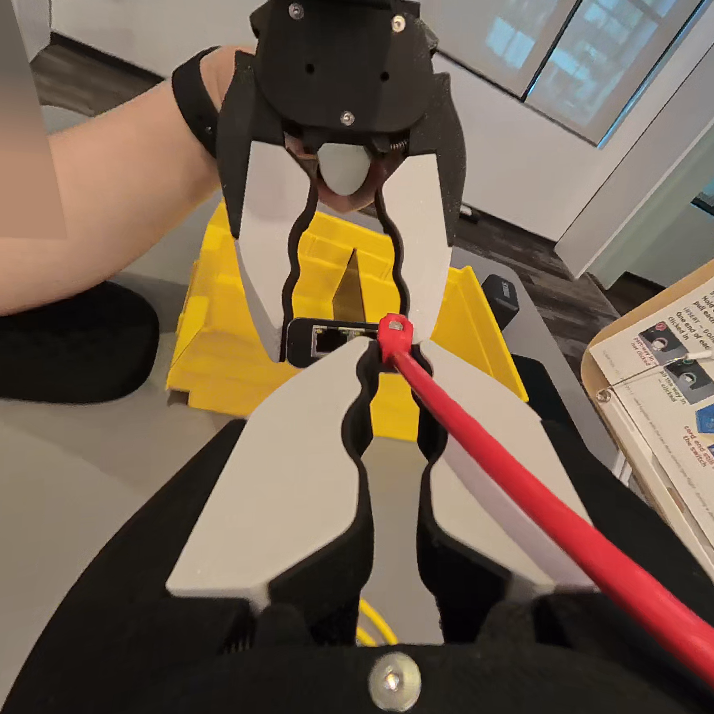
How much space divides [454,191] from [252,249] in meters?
0.091

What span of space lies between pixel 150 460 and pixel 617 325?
16.43 inches

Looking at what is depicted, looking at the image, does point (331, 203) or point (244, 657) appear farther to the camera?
point (331, 203)

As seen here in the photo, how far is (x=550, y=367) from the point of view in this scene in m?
0.659

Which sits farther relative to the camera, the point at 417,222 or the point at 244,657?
the point at 417,222

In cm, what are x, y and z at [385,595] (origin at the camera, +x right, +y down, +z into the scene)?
(2.4, 17.8, 32.7)

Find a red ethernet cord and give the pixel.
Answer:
(532, 500)

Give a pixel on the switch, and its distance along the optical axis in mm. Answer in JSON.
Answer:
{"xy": [324, 339], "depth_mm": 201}

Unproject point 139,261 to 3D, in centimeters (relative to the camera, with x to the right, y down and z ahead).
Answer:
(-21.1, -9.3, 47.4)

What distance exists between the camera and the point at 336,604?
75 millimetres

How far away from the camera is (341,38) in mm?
183

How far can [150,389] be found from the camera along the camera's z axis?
378 mm

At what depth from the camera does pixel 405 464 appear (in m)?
0.421

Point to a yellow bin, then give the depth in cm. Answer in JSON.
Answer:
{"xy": [225, 356], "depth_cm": 32.5}

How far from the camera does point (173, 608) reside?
63 millimetres

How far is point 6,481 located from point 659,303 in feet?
1.691

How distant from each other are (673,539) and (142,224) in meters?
0.328

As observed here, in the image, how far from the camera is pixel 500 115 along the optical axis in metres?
2.792

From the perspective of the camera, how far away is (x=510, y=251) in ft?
9.970
